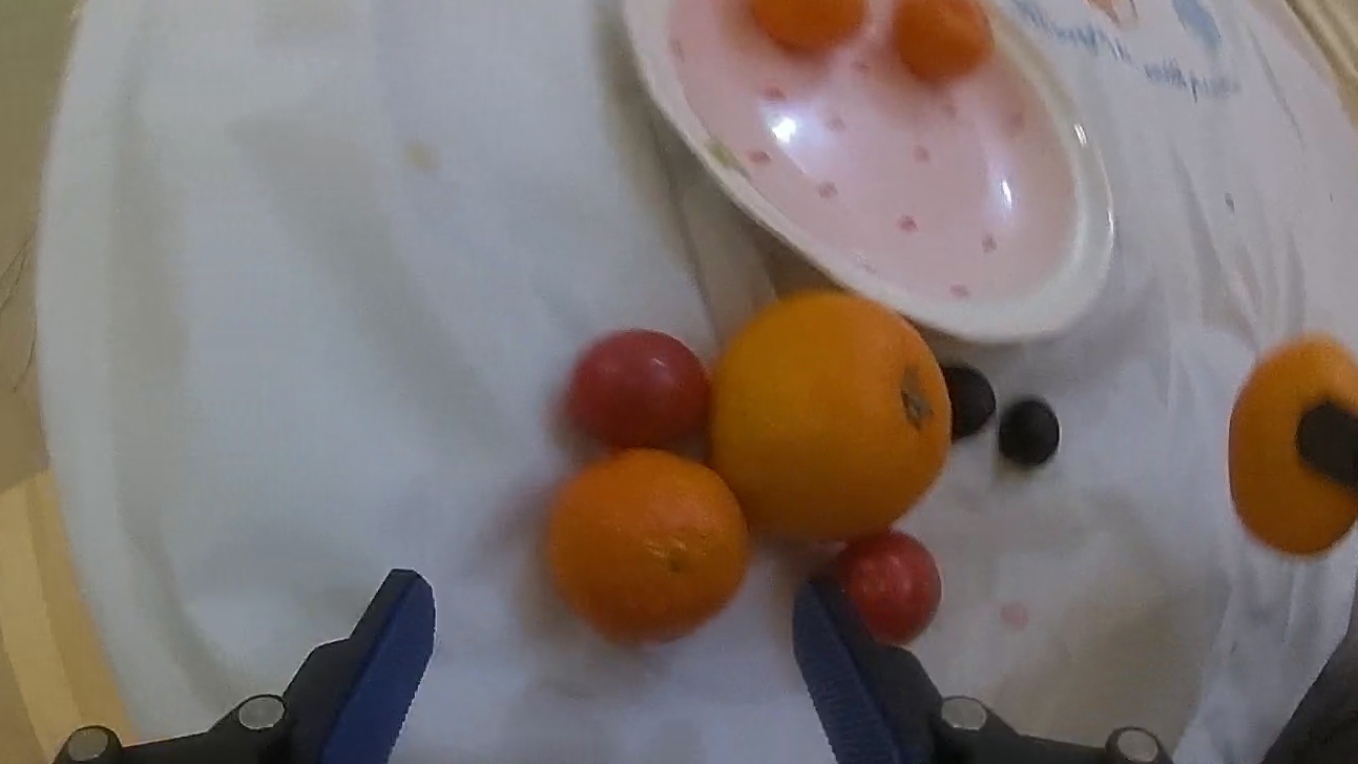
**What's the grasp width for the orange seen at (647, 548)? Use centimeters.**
4.2 cm

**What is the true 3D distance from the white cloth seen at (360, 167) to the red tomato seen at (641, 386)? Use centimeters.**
8.8 cm

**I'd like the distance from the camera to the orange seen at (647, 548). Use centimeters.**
12.7 cm

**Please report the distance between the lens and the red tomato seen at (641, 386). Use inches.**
5.7 in

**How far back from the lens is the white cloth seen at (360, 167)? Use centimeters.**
14.4 cm

